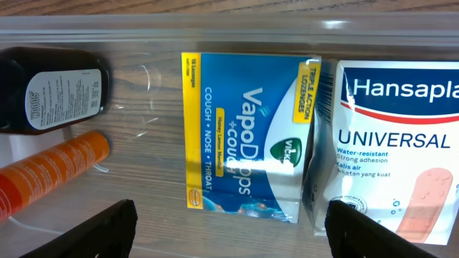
Question: Is the white Hansaplast box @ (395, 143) left or right of the robot hand?
Answer: right

Question: Is the orange tube left or right of the robot hand?
Answer: left

Question: Is the dark bottle left or right of the robot hand?
Answer: left

Question: How far must you still advance to be level with the orange tube (mm)?
Answer: 59

Question: What forward distance along the gripper's pointing direction separates the fingertips from the dark bottle (mm)?
Answer: 67

Question: How far do you have to raise or lower the gripper, in its own frame, to point straight at the dark bottle (mm)?
Answer: up by 33

Question: How much further along its pointing direction must the tool tip go to reach the level of the white Hansaplast box (mm)?
Answer: 35

